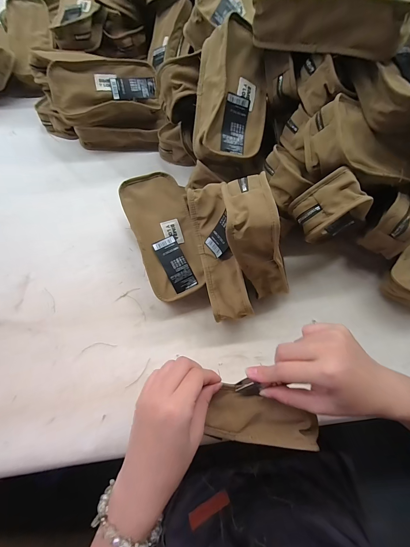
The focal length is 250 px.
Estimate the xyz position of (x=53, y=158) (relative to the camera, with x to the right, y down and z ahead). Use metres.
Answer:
(-0.320, -0.243, 0.536)

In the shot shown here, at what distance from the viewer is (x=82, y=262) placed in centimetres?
44.0

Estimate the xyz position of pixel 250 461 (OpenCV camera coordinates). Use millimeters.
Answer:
(82, 333, 452)

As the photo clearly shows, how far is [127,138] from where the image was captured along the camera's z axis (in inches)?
20.81

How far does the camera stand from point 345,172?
30.6cm

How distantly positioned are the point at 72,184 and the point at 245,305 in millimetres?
431

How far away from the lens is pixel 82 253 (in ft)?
1.47

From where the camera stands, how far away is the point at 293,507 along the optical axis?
37.5 cm

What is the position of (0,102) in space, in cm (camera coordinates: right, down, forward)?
(-46.5, -38.8, 57.8)

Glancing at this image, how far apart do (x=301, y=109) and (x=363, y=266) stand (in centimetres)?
27.3

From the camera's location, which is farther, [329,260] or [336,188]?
[329,260]

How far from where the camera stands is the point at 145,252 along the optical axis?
367 millimetres

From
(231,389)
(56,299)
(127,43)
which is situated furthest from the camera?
(127,43)

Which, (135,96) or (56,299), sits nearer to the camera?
(56,299)

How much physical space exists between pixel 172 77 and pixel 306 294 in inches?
15.76

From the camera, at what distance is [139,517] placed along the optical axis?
20.7cm

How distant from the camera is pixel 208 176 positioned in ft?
1.29

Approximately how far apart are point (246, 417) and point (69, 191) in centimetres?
50.5

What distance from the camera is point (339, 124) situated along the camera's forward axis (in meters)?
0.30

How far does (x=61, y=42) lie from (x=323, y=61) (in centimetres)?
53.1

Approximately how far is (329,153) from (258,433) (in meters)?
0.33

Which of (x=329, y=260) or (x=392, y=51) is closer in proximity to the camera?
(x=392, y=51)

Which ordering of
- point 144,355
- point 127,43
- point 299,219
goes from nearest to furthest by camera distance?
point 299,219
point 144,355
point 127,43
